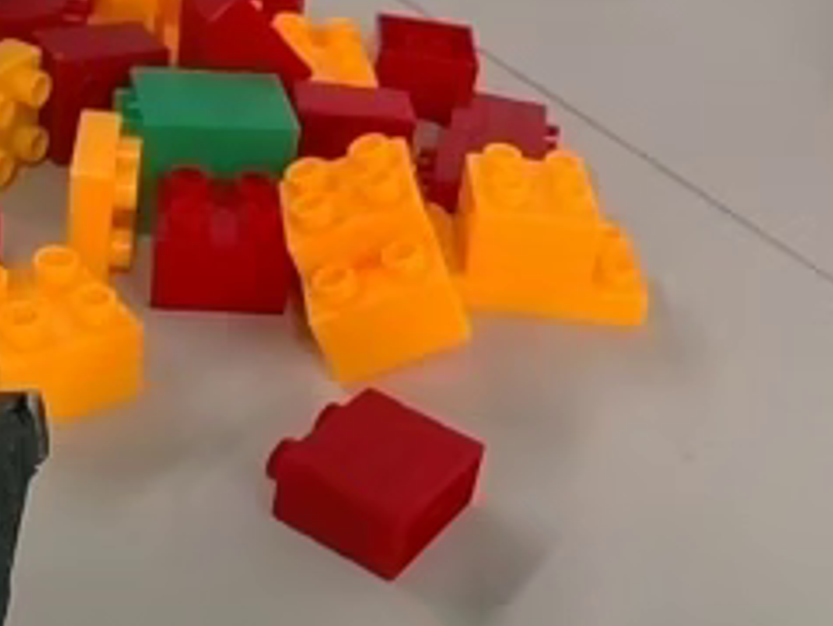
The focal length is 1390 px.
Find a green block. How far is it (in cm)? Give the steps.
Pixel: (218, 124)
Opposite edges: (146, 145), (293, 113)
Span in pixels = √((293 − 146)² + (145 − 113)²) = 150 px
Physical span ≈ 3.6 cm
Depth = focal length × physical span ÷ span in pixels = 1390 × 3.6 ÷ 150 = 33.4 cm
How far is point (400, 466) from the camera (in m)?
0.265
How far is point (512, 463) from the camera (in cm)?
29.8
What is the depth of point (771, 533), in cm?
29.5
